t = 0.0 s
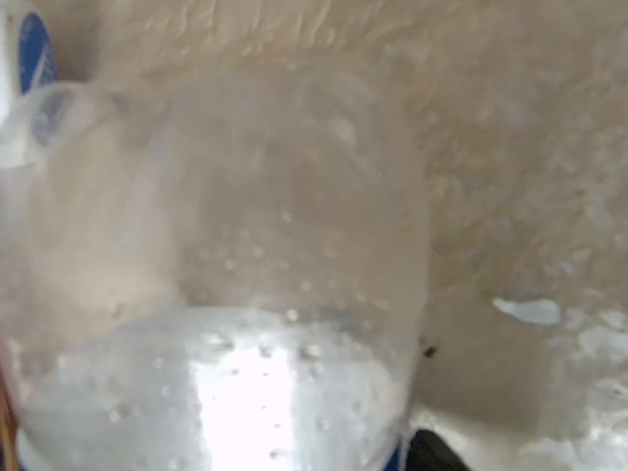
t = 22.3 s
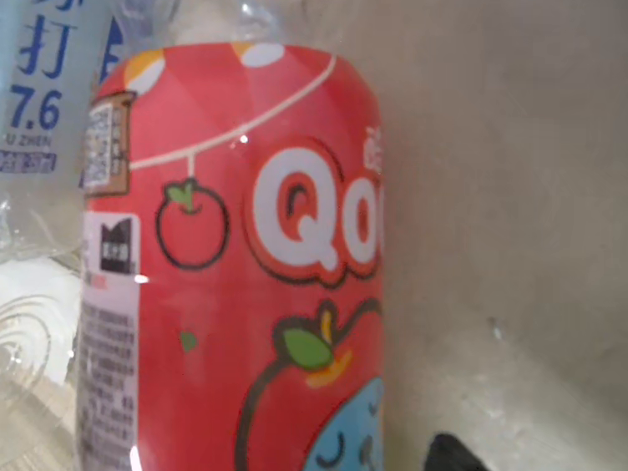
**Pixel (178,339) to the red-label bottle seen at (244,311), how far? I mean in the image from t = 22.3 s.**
About 11 millimeters apart.

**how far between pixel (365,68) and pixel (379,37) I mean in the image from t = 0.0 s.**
Roughly 6 millimeters.

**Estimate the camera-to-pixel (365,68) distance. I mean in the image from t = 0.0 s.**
I'd estimate 103 millimeters.

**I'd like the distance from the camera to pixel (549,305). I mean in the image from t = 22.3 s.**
I'd estimate 131 millimeters.

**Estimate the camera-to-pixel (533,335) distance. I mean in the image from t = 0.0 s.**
112 millimeters, roughly.

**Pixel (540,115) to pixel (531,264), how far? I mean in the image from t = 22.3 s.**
I get 29 millimeters.

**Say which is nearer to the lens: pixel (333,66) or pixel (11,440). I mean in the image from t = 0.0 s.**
Should be pixel (333,66).

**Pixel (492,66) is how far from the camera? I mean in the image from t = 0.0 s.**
The camera is 100 millimeters from pixel (492,66).

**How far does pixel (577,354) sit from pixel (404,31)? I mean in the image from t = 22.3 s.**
I'd say 73 millimeters.

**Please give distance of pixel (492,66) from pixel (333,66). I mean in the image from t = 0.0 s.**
Roughly 26 millimeters.

